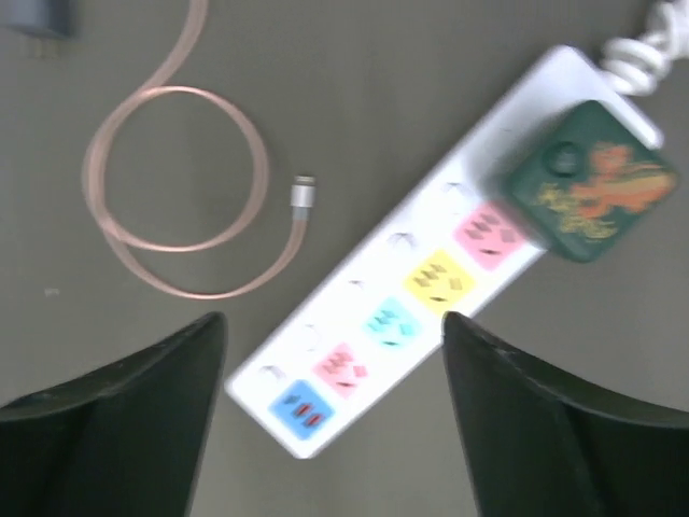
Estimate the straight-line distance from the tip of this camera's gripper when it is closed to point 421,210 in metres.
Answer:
0.127

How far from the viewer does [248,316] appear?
314mm

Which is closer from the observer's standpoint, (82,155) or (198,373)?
(198,373)

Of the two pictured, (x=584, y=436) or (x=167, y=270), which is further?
(x=167, y=270)

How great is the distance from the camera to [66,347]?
0.343 metres

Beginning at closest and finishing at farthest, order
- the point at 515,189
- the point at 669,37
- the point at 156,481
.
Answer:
the point at 156,481 → the point at 515,189 → the point at 669,37

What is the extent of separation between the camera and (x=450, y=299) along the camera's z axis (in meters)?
0.261

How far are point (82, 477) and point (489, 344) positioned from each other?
0.298ft

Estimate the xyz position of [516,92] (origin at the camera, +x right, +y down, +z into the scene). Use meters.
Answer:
(0.099, -0.098, 0.241)

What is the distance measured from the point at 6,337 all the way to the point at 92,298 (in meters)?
0.091

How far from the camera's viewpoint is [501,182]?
0.203m

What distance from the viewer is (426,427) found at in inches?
12.12

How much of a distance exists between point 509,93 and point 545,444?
0.796 feet

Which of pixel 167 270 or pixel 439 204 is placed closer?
pixel 439 204

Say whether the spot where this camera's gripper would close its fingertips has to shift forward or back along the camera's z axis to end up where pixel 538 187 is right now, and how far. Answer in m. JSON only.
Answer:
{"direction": "forward", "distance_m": 0.047}

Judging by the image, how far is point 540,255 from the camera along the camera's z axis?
0.276m

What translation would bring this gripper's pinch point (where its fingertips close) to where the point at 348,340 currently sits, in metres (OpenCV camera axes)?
(0.006, 0.031, 0.125)

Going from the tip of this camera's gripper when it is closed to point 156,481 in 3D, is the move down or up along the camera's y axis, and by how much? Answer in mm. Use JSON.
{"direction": "down", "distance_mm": 29}

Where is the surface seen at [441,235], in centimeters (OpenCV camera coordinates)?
(5.9, -1.6, 25.4)

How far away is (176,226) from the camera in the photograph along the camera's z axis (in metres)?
0.311

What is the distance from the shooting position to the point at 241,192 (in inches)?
11.80

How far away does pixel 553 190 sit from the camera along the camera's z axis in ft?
0.640

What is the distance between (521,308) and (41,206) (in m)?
0.366

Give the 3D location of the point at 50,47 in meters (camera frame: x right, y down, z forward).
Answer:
(-0.215, -0.156, 0.304)

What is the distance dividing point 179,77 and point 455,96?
19.0cm

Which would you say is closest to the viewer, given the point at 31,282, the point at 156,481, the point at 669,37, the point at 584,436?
the point at 584,436

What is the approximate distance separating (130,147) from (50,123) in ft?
0.223
